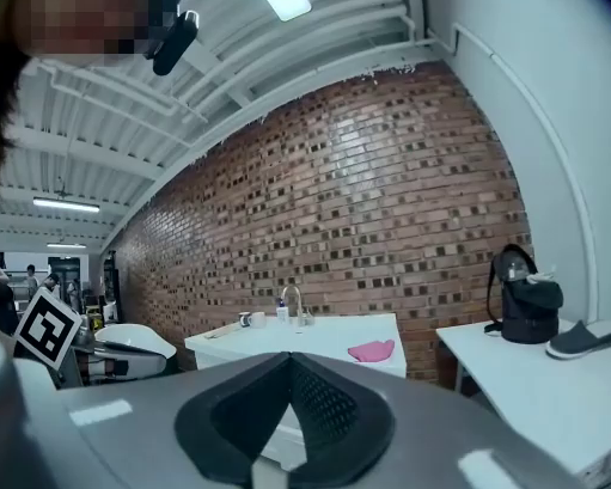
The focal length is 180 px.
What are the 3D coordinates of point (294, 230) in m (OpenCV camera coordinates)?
(-0.069, -0.093, 1.157)

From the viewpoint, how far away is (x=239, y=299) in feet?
4.167

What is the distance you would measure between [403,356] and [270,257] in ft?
3.131

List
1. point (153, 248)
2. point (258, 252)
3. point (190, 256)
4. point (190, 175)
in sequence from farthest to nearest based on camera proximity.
point (153, 248), point (190, 175), point (190, 256), point (258, 252)

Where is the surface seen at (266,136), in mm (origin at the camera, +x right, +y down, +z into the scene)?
(-310, -892, 1358)

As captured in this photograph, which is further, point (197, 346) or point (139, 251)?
point (139, 251)

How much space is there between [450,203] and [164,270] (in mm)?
2653

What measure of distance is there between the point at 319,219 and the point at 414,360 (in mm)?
981

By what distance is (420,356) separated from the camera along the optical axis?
784mm

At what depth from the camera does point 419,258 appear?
34.20 inches

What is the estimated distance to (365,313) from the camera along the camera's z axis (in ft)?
3.066

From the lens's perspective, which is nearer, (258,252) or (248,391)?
(248,391)

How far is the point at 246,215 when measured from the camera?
1.325 metres

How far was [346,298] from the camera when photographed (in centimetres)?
98.6

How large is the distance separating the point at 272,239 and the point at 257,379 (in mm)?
1167

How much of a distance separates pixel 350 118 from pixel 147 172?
2.728 metres

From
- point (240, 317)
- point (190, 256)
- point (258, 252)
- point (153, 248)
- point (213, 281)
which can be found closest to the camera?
point (240, 317)

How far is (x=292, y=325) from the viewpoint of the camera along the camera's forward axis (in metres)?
1.023

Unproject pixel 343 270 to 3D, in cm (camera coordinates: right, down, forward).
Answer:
(22.0, 14.9, 101.2)

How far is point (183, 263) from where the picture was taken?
1591mm

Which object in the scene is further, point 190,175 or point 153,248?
point 153,248

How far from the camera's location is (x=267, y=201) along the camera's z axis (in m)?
1.266

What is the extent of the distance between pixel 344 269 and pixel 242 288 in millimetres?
772
